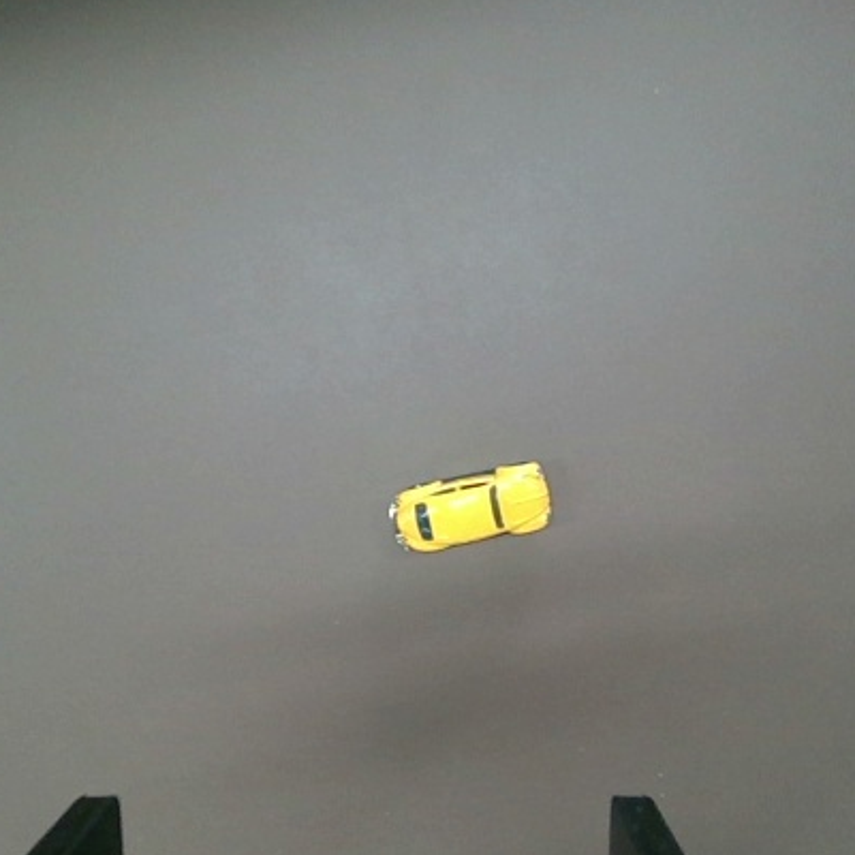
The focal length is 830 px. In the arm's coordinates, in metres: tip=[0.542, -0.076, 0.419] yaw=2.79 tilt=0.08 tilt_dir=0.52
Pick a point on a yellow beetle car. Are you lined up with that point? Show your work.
Yellow beetle car: at (473, 507)
Where the gripper would land: (434, 504)
Offset right in the image ~ 0.025 m
Offset up in the image ~ -0.002 m
Image right, in the arm's axes = (cos(yaw), sin(yaw)) = (cos(2.79), sin(2.79)) = (-0.939, 0.344)
Image up, in the arm's axes = (-sin(yaw), cos(yaw)) = (-0.344, -0.939)
Move = offset right * image right + offset up * image up = 0.025 * (-0.939, 0.344) + (-0.002) * (-0.344, -0.939) = (-0.023, 0.010) m
Goal = tip + move = (0.542, -0.076) + (-0.023, 0.010) = (0.519, -0.066) m
Distance to move = sqrt((-0.023)**2 + 0.010**2) = 0.025 m
Lined up (within 0.02 m)? 0.025 >= 0.02, so no
